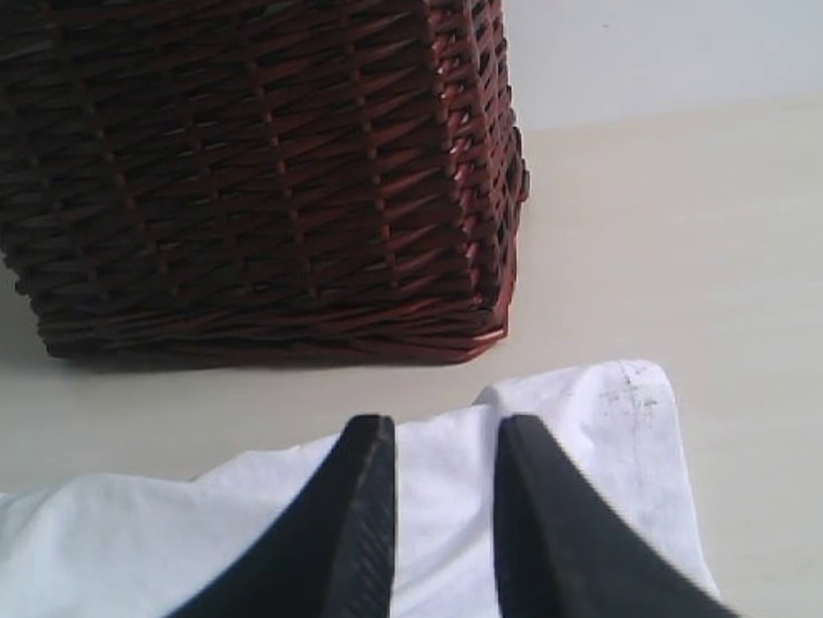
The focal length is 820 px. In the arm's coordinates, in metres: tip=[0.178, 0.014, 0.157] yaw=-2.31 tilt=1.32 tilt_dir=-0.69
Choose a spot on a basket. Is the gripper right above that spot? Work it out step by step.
Basket: at (217, 99)
Spot straight below the gripper: below the picture
Offset right in the picture ~ -0.109 m
Offset up in the picture ~ 0.262 m
Picture right, in the arm's axes = (cos(yaw), sin(yaw)) = (cos(-2.31), sin(-2.31)) = (-0.674, -0.739)
Picture up, in the arm's axes = (-sin(yaw), cos(yaw)) = (0.739, -0.674)
Move = offset right * picture right + offset up * picture up = -0.109 * (-0.674, -0.739) + 0.262 * (0.739, -0.674) = (0.267, -0.096) m
New position = tip + move = (0.178, 0.014) + (0.267, -0.096) = (0.445, -0.082) m
Length of the move = sqrt(0.267**2 + (-0.096)**2) = 0.284 m
Lined up (within 0.02 m)? 0.284 >= 0.02, so no
